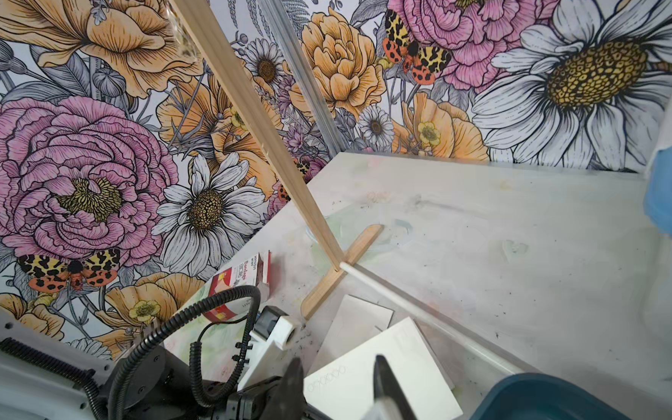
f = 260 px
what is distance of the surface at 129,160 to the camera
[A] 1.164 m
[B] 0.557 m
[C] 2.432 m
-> B
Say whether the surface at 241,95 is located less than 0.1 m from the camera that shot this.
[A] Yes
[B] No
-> B
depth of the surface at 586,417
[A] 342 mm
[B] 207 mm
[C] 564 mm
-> B
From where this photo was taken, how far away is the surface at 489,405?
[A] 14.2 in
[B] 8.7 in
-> B
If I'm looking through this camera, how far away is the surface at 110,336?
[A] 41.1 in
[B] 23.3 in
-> B
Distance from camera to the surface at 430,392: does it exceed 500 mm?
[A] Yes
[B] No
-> B
